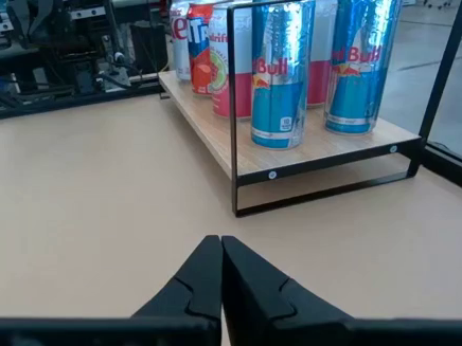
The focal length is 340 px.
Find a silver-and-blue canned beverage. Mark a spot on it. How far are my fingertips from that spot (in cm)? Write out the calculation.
Where the fingertips would meet: pixel (222, 250), depth ≈ 10.9 cm
Silver-and-blue canned beverage: pixel (367, 17), depth ≈ 29.8 cm
Forward = object depth − fingertip depth = 29.8 − 10.9 = 18.9 cm
Right of the fingertips ≈ 14.5 cm
Down from the fingertips ≈ -17.2 cm
Distance = √(forward² + right² + down²) = √(18.9² + 14.5² + (-17.2)²) = 29.4 cm
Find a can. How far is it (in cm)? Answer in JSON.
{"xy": [244, 30], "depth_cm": 31.3}
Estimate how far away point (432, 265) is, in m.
0.248
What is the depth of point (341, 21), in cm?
31.4
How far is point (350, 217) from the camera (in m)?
0.307
